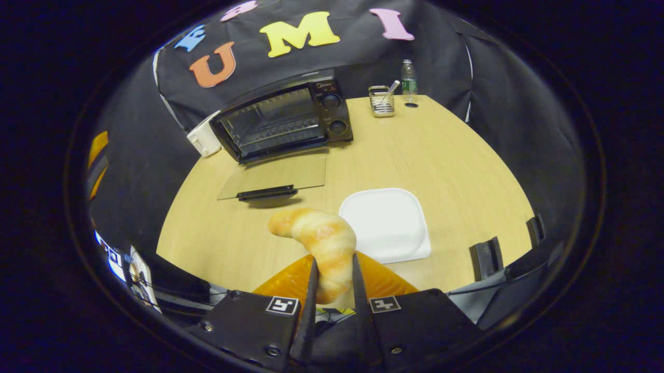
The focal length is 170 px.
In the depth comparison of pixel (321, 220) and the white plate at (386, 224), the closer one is pixel (321, 220).
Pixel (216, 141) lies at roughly 0.568 m from the camera.
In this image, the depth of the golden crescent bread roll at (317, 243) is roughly 0.126 m.
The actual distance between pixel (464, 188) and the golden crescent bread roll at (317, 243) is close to 0.320 m.
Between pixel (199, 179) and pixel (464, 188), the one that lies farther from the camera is pixel (199, 179).
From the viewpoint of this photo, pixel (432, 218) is 0.251 m away.
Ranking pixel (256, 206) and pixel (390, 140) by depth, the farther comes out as pixel (390, 140).
